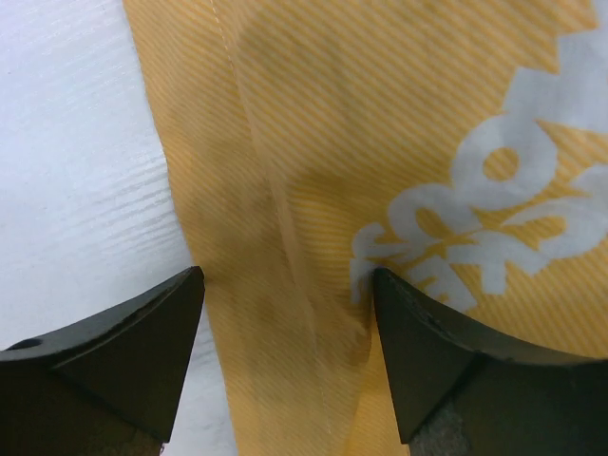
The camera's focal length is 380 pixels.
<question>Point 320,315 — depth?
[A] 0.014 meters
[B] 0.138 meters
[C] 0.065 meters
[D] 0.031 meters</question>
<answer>B</answer>
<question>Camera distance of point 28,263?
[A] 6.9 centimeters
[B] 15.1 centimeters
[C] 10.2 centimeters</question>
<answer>B</answer>
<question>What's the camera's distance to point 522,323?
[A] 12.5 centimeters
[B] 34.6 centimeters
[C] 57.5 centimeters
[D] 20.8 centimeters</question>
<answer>A</answer>
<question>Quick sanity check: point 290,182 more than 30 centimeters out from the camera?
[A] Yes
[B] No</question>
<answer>B</answer>
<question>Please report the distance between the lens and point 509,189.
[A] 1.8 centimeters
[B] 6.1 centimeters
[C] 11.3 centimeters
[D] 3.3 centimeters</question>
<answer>C</answer>
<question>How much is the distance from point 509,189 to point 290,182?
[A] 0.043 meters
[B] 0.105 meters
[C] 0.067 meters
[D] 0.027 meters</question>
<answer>C</answer>
